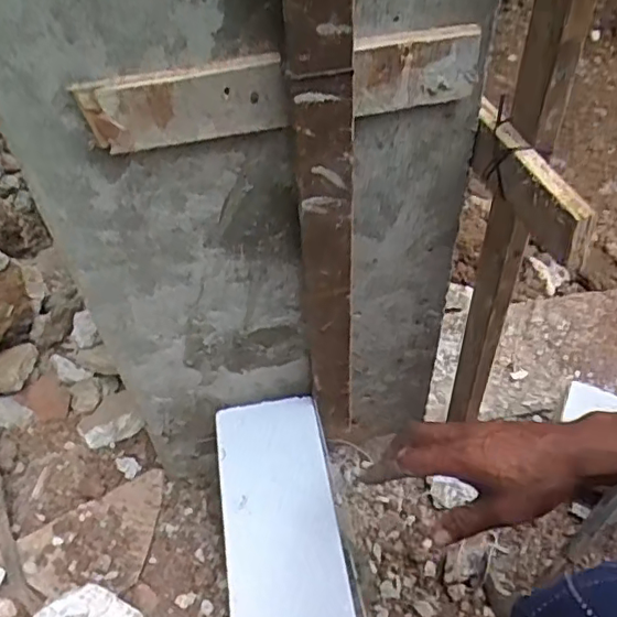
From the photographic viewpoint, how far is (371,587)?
26.50 inches

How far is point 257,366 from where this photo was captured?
0.613 meters

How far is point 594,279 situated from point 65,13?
0.854m

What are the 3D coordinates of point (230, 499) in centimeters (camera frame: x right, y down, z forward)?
(-7.1, 17.4, 57.0)

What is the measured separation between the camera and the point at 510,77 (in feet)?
4.922

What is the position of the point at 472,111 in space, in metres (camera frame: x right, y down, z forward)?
(0.113, -0.136, 0.433)

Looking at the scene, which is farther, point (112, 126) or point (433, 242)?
point (433, 242)

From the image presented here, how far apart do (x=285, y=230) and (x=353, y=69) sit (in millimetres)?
151

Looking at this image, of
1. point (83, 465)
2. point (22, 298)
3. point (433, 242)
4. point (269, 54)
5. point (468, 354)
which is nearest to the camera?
point (269, 54)

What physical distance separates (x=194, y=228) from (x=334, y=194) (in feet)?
0.368

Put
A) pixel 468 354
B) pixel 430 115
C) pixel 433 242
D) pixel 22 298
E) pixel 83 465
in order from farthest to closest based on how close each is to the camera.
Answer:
pixel 22 298 → pixel 83 465 → pixel 468 354 → pixel 433 242 → pixel 430 115

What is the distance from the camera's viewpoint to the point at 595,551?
2.273 feet

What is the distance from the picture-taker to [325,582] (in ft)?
1.701

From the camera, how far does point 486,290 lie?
0.543m

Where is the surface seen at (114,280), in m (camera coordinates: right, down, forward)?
(-0.153, -0.022, 0.491)

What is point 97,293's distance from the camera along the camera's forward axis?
1.644ft

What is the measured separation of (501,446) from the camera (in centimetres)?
45.4

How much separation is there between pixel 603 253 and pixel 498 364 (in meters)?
0.303

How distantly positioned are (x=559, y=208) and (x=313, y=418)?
1.088ft

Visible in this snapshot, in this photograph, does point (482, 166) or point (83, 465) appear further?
point (83, 465)

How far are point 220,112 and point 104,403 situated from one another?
0.542 m

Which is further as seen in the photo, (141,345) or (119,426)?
(119,426)

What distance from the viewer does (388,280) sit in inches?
21.77
